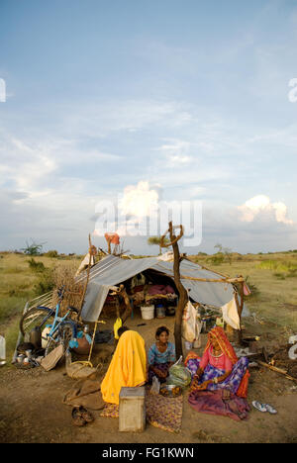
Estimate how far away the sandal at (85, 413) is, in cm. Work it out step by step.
Edges: (79, 407), (92, 421)
Physical size ~ 23.5 cm
Apparent size = sqrt((92 - 79)**2 + (421 - 407)**2) = 19 px
Focal length ~ 320 px
Distance = focal length * physical size / apparent size = 320 * 23.5 / 19 = 395.8 cm
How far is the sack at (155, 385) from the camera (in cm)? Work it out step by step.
Edges: (156, 376), (152, 393)
Physical size ~ 24.3 cm
Apparent size = sqrt((156 - 152)**2 + (393 - 376)**2) = 17 px
Distance = focal length * physical size / apparent size = 320 * 24.3 / 17 = 457.4 cm
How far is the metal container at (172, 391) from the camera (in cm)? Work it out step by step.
Edges: (159, 389), (182, 391)
Physical size ~ 31.5 cm
Apparent size = sqrt((182 - 159)**2 + (391 - 389)**2) = 23 px
Distance = focal length * physical size / apparent size = 320 * 31.5 / 23 = 438.3 cm
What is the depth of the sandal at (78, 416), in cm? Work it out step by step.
Edges: (77, 406), (79, 426)
Physical size ~ 23.9 cm
Apparent size = sqrt((79 - 77)**2 + (426 - 406)**2) = 20 px
Distance = focal length * physical size / apparent size = 320 * 23.9 / 20 = 382.4 cm
